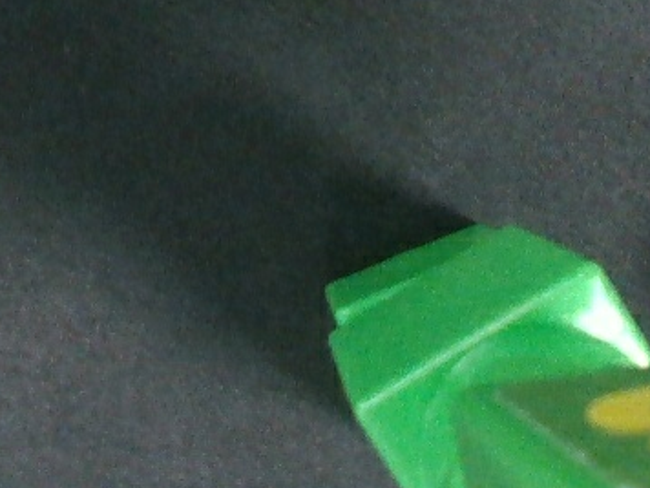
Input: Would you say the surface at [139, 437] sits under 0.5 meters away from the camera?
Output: yes
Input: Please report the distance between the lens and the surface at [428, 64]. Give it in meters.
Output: 0.201
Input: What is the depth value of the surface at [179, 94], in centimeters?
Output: 20.0
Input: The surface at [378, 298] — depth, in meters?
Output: 0.165
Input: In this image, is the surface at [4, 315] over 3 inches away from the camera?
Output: yes
